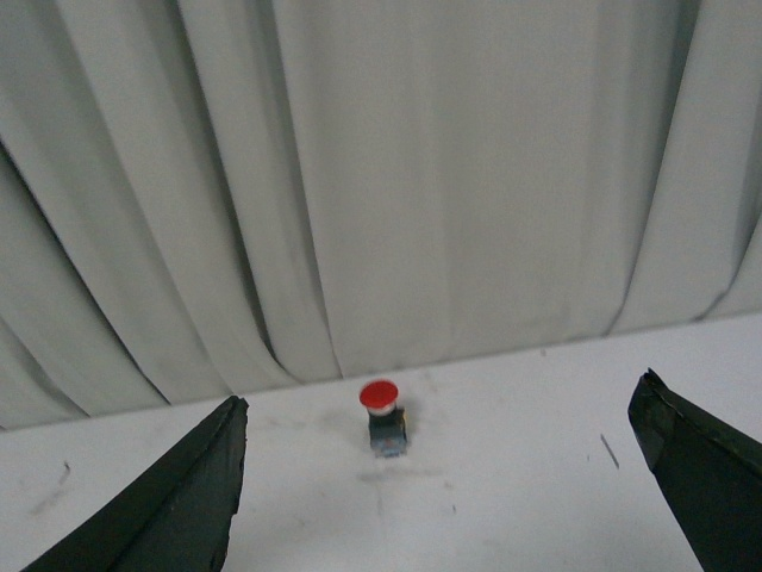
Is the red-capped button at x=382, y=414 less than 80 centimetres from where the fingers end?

yep

